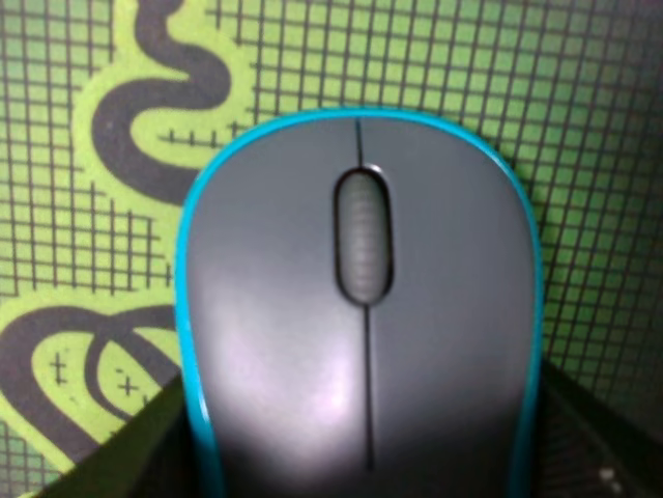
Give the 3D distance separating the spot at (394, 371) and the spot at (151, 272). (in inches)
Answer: 2.4 inches
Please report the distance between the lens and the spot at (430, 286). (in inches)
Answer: 3.7 inches
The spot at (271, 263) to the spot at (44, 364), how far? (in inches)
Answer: 2.8 inches
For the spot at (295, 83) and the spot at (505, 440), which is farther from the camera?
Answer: the spot at (295, 83)
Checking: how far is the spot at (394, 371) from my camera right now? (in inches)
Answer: 3.6 inches
